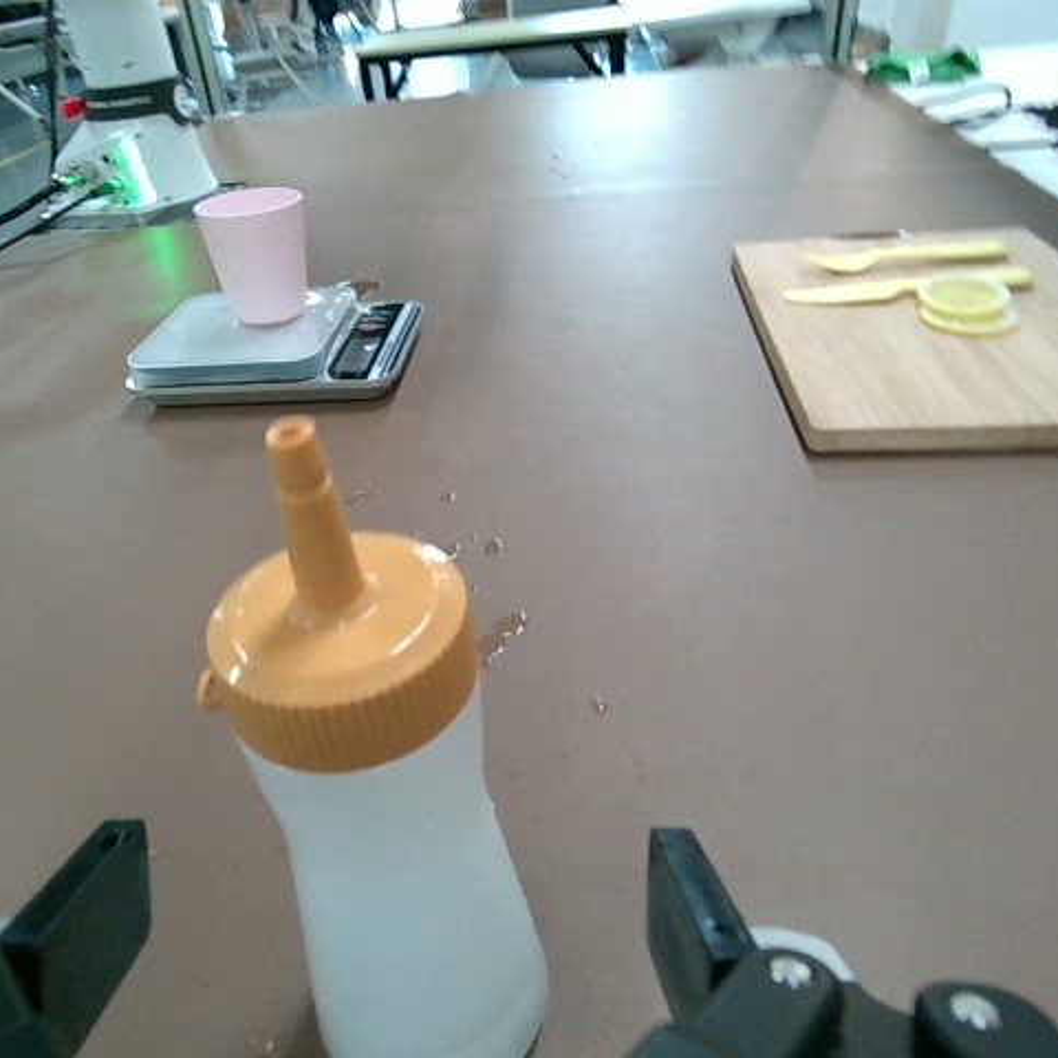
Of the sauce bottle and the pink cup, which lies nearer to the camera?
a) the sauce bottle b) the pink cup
a) the sauce bottle
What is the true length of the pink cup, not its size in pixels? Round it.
4 in
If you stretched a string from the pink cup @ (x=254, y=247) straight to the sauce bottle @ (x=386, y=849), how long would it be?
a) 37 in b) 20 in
b) 20 in
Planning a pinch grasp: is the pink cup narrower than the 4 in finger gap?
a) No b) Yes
b) Yes
